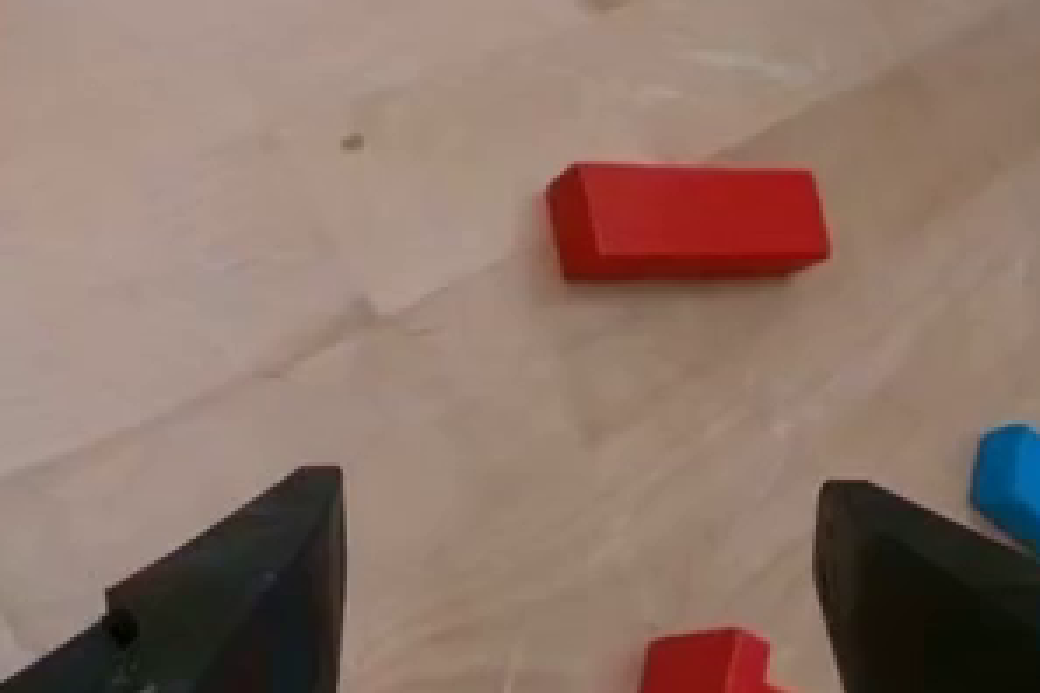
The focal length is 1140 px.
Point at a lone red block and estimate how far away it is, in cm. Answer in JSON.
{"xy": [688, 222], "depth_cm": 27.5}
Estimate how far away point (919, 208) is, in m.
0.344
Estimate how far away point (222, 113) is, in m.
0.241
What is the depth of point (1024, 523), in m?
0.312
